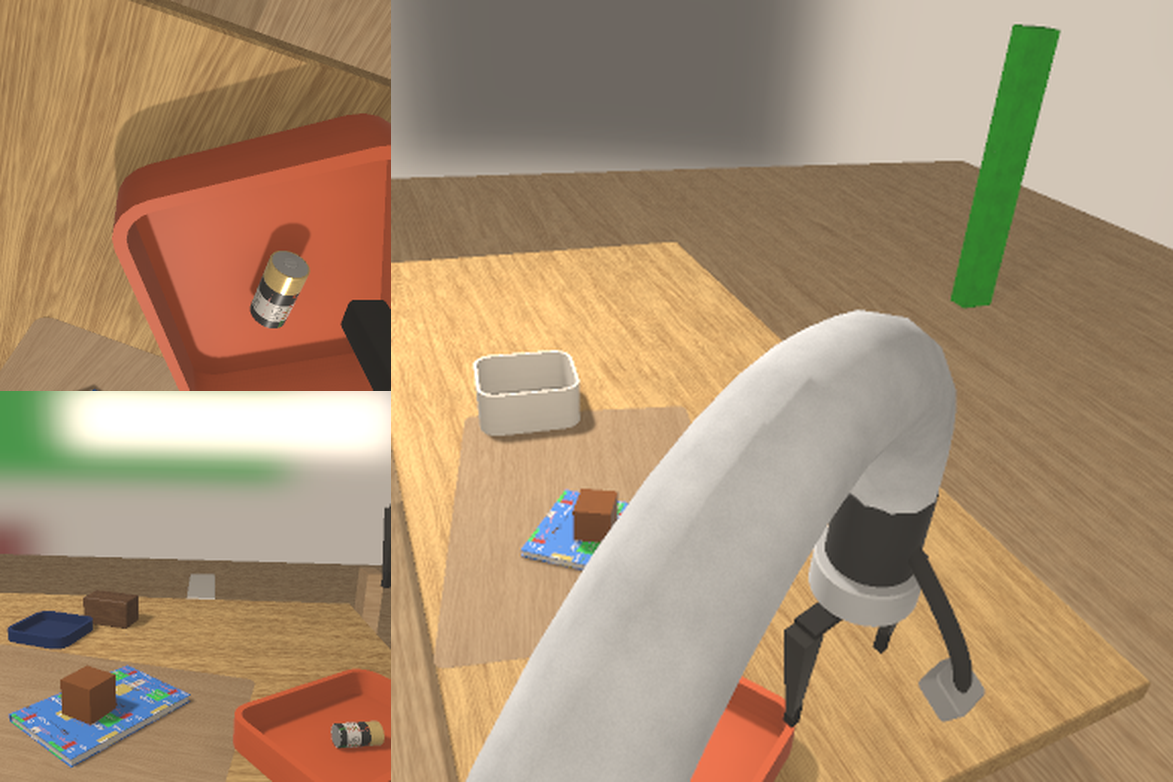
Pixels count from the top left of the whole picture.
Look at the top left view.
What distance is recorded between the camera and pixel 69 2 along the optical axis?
18.3cm

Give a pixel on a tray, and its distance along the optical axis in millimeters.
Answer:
[235, 242], 275 millimeters

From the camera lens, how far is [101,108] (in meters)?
0.214

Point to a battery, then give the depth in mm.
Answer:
(279, 288), 268 mm

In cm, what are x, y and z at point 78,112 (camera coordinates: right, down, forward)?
(-6.5, -4.5, 21.4)

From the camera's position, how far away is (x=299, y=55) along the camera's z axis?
0.693 feet

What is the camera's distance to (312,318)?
328 millimetres

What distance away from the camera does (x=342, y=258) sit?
29.2 centimetres

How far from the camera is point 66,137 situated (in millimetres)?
222

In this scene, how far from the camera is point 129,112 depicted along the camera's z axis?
21.8 centimetres

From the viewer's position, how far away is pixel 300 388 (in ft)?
1.125
